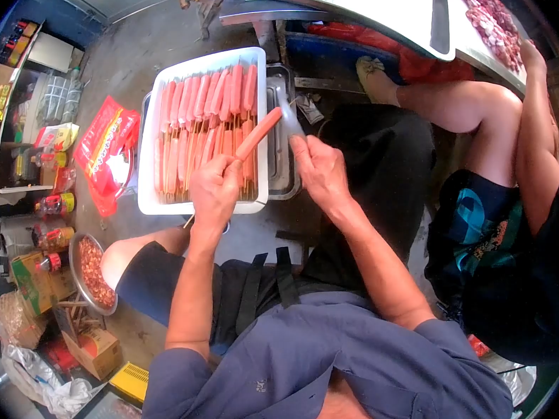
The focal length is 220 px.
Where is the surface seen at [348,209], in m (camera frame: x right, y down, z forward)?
(0.097, 0.000, 0.295)

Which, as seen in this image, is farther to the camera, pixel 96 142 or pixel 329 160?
pixel 96 142

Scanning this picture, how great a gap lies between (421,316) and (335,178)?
267 millimetres

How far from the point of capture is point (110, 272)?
11.81 inches

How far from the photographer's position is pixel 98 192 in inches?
21.30

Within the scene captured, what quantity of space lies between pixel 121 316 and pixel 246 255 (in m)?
0.934

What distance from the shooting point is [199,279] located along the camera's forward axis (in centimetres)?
29.7

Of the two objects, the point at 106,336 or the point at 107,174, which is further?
the point at 106,336

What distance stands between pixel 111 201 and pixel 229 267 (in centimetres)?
47.3

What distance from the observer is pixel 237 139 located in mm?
397

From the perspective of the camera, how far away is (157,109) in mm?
402

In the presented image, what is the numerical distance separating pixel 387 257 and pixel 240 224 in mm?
570

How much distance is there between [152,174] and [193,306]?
0.966ft

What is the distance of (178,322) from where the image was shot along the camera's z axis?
0.940ft

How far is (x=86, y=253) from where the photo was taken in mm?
729

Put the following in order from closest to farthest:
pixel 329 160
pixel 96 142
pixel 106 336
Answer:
pixel 329 160
pixel 96 142
pixel 106 336

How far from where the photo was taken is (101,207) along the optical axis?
55.8 cm

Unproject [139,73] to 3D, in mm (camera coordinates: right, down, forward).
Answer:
(-666, -664, 732)

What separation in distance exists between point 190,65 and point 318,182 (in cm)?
42.2

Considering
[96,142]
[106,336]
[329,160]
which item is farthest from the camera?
[106,336]

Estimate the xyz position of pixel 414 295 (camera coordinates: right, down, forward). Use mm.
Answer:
(220, 137, 283)

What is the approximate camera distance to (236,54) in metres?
0.402
